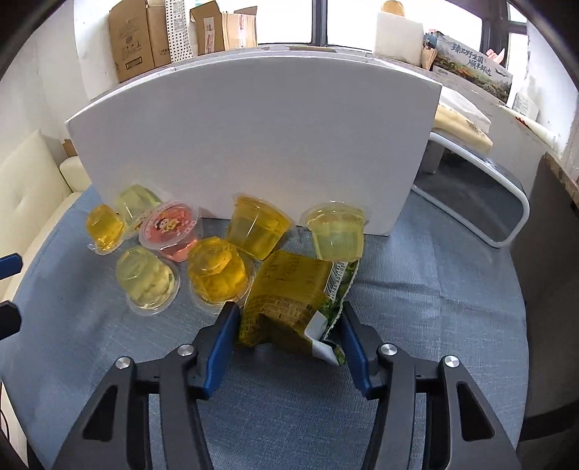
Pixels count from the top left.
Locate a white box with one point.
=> (253, 145)
